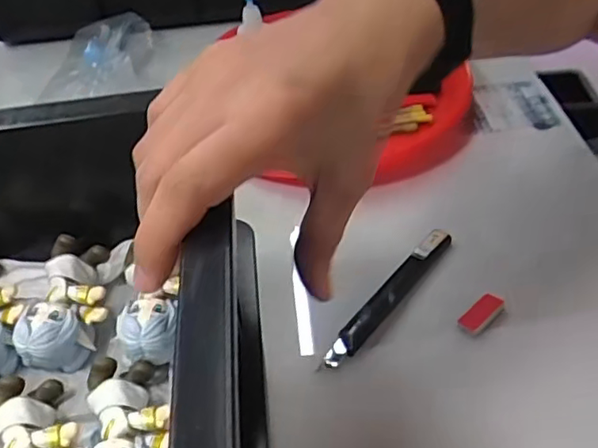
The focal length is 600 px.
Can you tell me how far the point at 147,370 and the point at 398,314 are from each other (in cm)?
17.9

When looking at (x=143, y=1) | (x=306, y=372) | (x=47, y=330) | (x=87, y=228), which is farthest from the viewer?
(x=143, y=1)

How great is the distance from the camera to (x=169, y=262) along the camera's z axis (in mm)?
197

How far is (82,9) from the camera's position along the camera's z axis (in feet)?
2.123

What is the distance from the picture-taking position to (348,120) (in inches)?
8.38

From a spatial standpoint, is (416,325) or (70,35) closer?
(416,325)

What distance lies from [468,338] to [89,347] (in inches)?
8.71

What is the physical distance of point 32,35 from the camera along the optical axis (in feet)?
2.152

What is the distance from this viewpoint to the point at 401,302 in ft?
1.263

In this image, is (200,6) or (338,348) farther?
(200,6)

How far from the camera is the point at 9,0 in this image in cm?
63.5

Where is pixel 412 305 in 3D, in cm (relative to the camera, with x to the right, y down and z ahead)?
(7.3, 5.2, 38.3)

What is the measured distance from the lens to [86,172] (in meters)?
0.318

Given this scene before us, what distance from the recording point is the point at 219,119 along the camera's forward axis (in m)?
0.201

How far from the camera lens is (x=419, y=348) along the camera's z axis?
1.179ft

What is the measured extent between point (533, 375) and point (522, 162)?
8.18 inches

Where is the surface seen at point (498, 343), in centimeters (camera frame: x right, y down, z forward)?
(12.2, 7.3, 36.3)

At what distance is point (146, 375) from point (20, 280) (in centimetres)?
9.5

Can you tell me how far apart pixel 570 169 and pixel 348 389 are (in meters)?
0.283

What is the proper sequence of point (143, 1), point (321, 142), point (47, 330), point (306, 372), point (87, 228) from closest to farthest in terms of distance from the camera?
point (321, 142) → point (47, 330) → point (87, 228) → point (306, 372) → point (143, 1)

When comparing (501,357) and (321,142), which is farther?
(501,357)

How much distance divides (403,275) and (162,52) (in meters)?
0.382

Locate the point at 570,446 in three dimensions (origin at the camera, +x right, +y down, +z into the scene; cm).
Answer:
(14.5, 11.8, 31.7)
